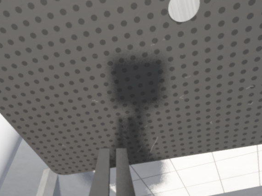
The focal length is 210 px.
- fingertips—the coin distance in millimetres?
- about 117 millimeters
